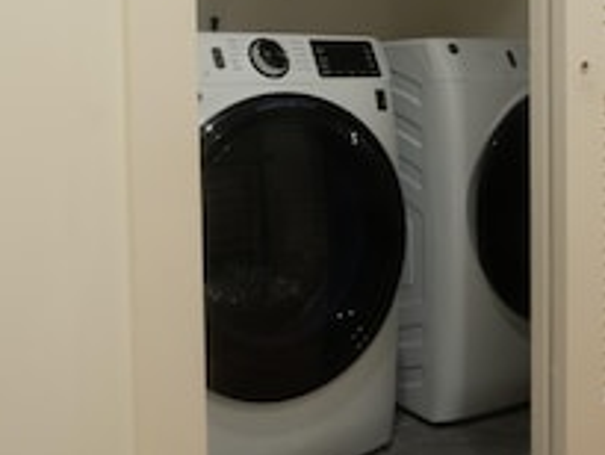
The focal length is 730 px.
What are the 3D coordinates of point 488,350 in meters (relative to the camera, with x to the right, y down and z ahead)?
(0.44, 0.27, 1.81)

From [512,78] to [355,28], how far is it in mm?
951

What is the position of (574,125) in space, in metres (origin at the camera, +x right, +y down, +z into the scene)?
(0.43, -0.17, 1.16)

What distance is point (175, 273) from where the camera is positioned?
80 centimetres

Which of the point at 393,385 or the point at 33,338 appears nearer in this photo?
the point at 33,338

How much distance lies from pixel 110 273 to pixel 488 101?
3.74 feet

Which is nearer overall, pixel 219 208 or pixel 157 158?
pixel 157 158

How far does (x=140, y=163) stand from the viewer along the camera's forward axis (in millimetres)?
756

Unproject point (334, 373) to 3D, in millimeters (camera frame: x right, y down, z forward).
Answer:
(63, 271, 1495)

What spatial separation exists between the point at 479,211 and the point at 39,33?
121 centimetres

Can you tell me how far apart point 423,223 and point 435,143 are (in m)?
0.19

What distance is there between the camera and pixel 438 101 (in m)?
1.62

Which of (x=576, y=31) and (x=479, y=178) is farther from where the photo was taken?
(x=479, y=178)

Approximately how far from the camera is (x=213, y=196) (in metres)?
1.30

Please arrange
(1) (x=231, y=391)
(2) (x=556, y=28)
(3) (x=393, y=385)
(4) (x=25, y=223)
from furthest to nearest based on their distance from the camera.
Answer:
(3) (x=393, y=385) > (1) (x=231, y=391) > (2) (x=556, y=28) > (4) (x=25, y=223)

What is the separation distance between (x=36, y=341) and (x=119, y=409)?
0.38 ft

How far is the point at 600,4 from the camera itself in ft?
3.79

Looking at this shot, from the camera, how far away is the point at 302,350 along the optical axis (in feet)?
4.69

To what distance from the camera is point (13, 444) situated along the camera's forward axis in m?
0.76

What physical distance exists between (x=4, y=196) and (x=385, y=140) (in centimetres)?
92

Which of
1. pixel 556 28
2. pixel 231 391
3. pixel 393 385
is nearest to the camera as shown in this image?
pixel 556 28

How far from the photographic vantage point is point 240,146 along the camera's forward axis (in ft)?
4.28

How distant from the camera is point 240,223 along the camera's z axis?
135 cm
